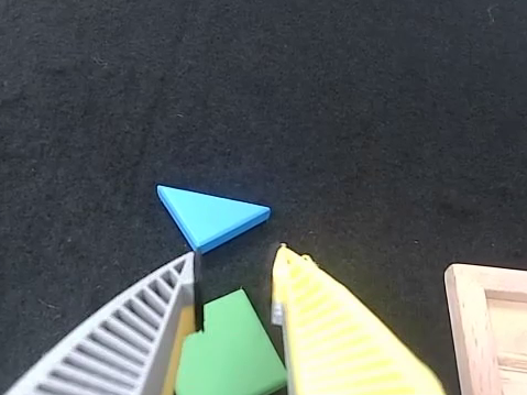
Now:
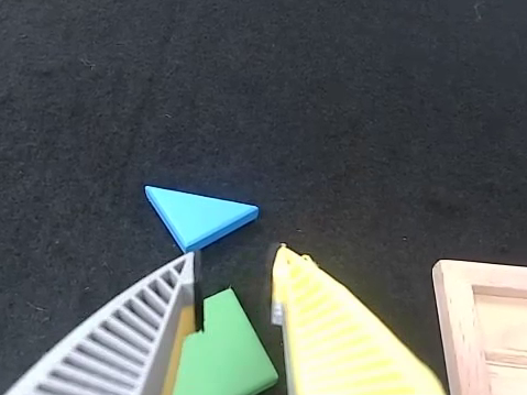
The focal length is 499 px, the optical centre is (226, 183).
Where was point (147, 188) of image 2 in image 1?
[159, 188]
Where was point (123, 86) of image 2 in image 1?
[136, 85]
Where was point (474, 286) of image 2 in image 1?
[487, 291]
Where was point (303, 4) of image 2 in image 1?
[315, 6]
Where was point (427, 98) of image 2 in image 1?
[440, 101]
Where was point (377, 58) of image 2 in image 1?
[390, 60]
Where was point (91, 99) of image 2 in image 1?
[104, 98]
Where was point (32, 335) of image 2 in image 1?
[44, 332]
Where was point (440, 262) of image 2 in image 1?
[452, 266]
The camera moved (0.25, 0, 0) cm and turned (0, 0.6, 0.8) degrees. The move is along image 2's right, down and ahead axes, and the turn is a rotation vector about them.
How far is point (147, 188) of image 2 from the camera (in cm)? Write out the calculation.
In image 1: (159, 188)
Lens distortion: small
Without the rotation = (159, 188) rotated by (0, -0.6, -0.8) degrees = (154, 189)
Shift in x = 154 - 147 = 7 px, too small to triangulate
Depth by eye ~ 17.9 cm
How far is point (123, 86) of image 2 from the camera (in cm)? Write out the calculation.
In image 1: (136, 85)
Lens distortion: small
Without the rotation = (136, 85) rotated by (0, -0.6, -0.8) degrees = (129, 86)
Shift in x = 129 - 123 = 6 px, too small to triangulate
Depth by eye ~ 21.7 cm
